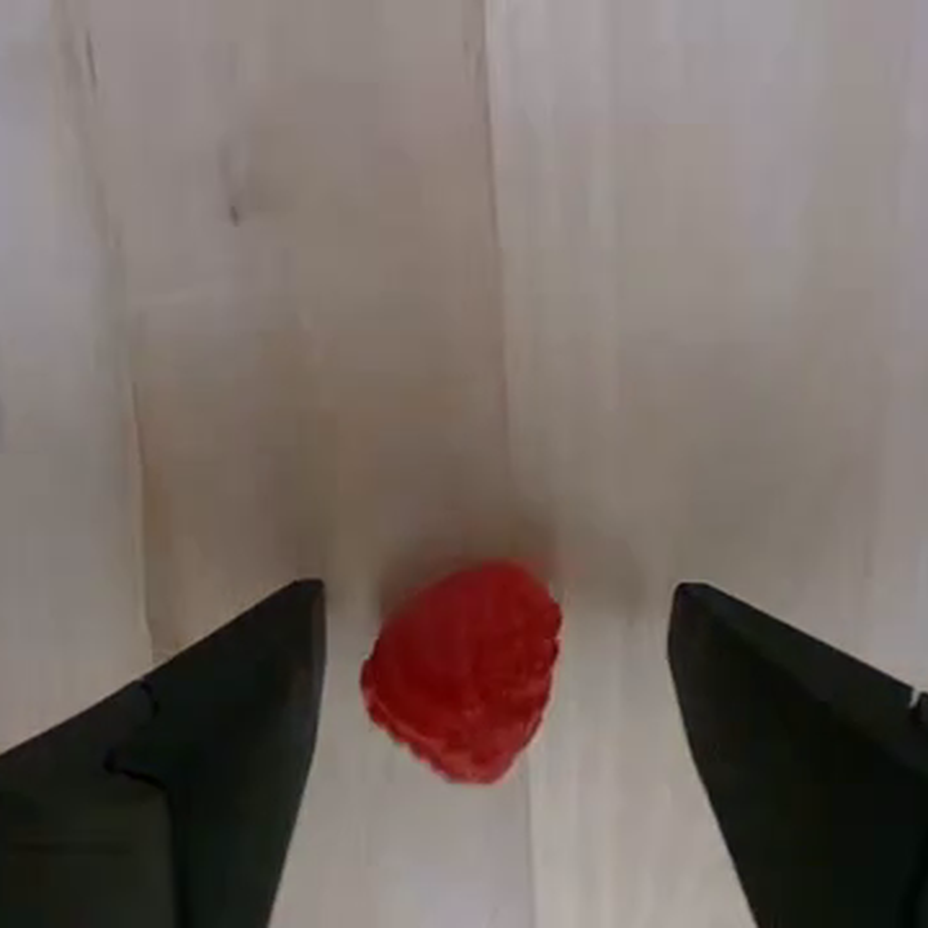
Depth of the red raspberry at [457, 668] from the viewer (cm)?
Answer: 9.2 centimetres
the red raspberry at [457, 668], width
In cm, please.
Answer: 2.0 centimetres
